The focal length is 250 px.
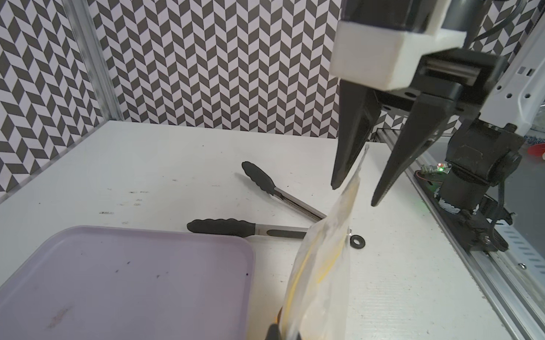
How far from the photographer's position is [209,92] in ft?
2.172

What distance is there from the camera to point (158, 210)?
15.04 inches

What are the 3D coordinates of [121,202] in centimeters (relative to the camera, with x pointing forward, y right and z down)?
(39.2, -24.4, 5.1)

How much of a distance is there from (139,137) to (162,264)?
0.361 metres

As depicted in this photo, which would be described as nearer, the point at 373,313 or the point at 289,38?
the point at 373,313

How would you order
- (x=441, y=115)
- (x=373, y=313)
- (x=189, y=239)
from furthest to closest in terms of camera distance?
(x=189, y=239) > (x=373, y=313) > (x=441, y=115)

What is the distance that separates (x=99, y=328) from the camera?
0.243 metres

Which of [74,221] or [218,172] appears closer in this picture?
[74,221]

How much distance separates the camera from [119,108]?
2.232 feet

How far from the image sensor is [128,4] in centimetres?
56.7

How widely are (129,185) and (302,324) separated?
428 millimetres

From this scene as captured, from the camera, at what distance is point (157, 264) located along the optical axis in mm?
304

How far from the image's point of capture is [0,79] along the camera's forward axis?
413mm

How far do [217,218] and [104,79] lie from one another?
1.664 feet

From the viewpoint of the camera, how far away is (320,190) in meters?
0.448

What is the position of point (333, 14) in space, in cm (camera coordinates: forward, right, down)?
(56.5, 13.4, -31.6)

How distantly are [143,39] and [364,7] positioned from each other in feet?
2.103

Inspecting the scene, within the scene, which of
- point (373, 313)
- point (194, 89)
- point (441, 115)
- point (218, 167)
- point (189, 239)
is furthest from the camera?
point (194, 89)

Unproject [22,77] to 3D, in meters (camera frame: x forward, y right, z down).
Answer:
(0.447, -0.445, -0.151)

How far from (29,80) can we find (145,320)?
1.579ft

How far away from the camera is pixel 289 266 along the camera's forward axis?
31.6 centimetres

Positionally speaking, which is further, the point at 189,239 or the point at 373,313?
the point at 189,239

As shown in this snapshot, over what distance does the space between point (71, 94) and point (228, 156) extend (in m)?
0.381
